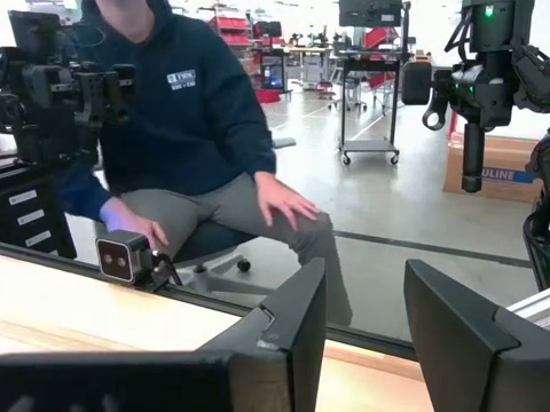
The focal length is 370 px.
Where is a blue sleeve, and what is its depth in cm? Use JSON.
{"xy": [83, 193], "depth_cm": 67.4}
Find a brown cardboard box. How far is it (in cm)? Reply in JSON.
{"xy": [508, 184], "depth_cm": 236.1}
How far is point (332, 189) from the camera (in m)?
2.431
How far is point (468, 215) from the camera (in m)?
2.195
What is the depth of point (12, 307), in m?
0.329
